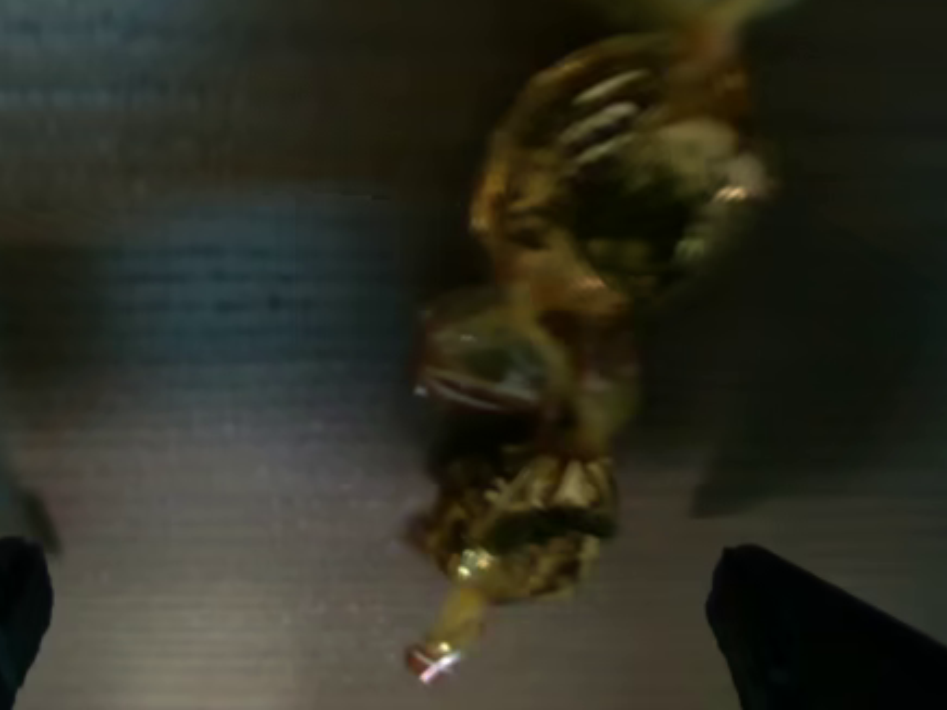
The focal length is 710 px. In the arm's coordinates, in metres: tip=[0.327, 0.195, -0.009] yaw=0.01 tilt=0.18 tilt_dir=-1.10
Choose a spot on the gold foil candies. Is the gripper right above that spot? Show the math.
Gold foil candies: pixel (567, 320)
Spot straight below the gripper: (388, 539)
Gap right in the picture: about 0.016 m
Gap up in the picture: about 0.044 m
Picture right, in the arm's axes = (cos(yaw), sin(yaw)) = (cos(0.01), sin(0.01)) = (1.000, 0.010)
Picture up, in the arm's axes = (-sin(yaw), cos(yaw)) = (-0.010, 1.000)
Move = gap right * picture right + gap up * picture up = 0.016 * (1.000, 0.010) + 0.044 * (-0.010, 1.000) = (0.016, 0.044) m
New position = tip + move = (0.327, 0.195) + (0.016, 0.044) = (0.343, 0.239) m
Length of the move = sqrt(0.016^2 + 0.044^2) = 0.047 m
Lined up (within 0.02 m)? 0.047 >= 0.02, so no
